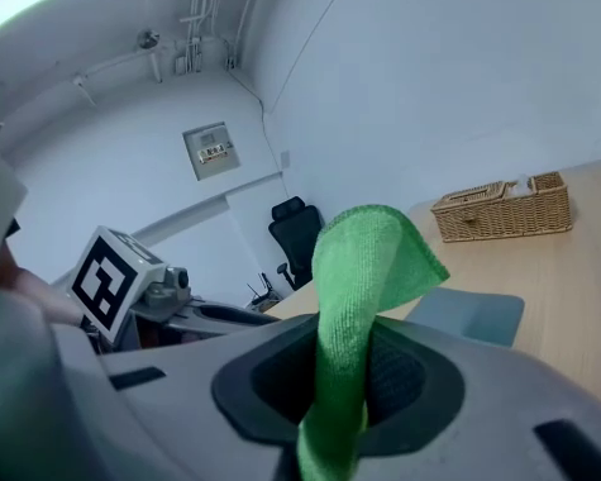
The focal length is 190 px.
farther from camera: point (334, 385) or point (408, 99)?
point (408, 99)

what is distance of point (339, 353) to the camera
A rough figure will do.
around 0.08 meters

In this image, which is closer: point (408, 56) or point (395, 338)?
point (395, 338)

